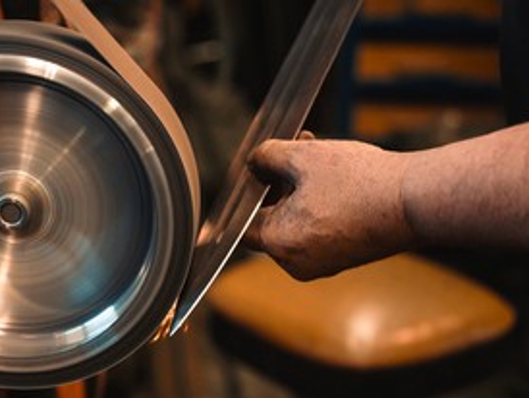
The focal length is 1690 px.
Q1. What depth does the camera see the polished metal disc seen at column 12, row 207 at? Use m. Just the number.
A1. 1.148

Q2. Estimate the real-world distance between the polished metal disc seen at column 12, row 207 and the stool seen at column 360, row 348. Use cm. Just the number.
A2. 94.6

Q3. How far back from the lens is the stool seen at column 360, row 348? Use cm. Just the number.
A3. 200.9

